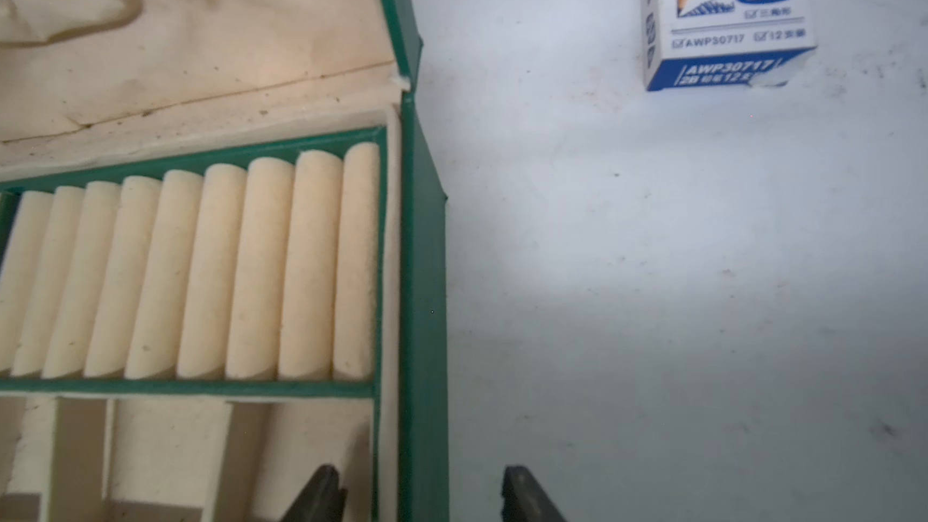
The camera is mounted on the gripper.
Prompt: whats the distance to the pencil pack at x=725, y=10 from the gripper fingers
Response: about 18.9 cm

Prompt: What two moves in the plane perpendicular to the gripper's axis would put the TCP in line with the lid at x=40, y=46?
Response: 11.0 cm to the left, 9.7 cm up

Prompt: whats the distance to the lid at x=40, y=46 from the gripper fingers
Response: about 15.8 cm

